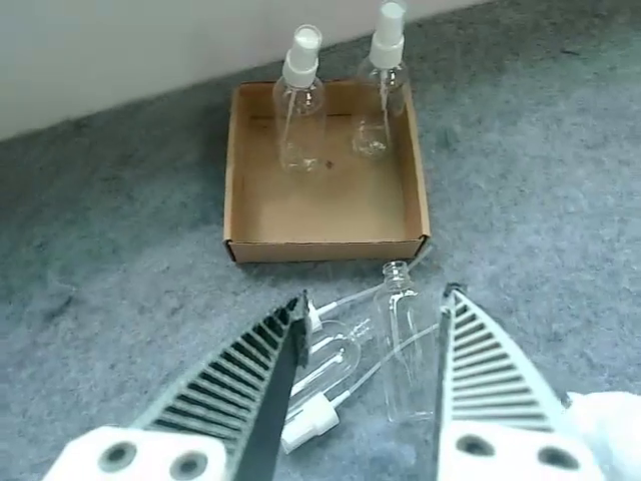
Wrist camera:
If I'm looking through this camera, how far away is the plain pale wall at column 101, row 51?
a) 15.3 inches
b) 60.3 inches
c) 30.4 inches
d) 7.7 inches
a)
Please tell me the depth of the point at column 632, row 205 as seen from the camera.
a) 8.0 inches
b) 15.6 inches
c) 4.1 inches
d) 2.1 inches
b)
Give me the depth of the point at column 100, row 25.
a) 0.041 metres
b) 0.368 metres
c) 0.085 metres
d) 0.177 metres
b)
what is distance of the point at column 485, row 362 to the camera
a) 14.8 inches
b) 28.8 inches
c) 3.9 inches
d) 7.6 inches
c)
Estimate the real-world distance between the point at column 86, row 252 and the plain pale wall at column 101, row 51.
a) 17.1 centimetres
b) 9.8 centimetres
a)
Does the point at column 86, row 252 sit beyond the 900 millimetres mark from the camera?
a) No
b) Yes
a)
